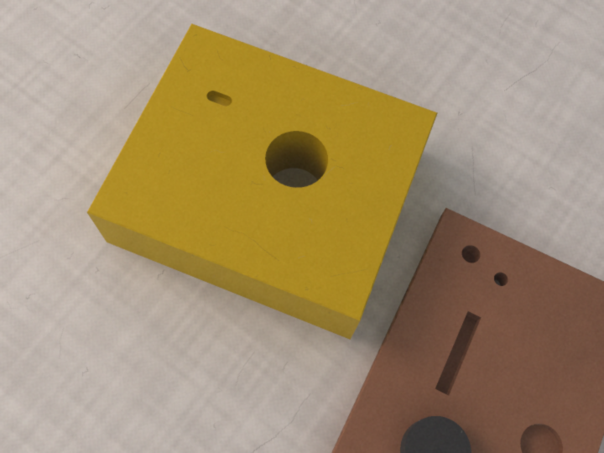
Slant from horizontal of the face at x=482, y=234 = 0°
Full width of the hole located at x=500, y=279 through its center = 0.2 inches
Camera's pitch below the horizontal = 69°
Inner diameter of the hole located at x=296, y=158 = 1.0 inches
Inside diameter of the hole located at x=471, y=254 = 0.3 inches
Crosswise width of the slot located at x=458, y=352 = 0.2 inches
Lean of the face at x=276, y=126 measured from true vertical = 90°
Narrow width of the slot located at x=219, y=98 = 0.2 inches
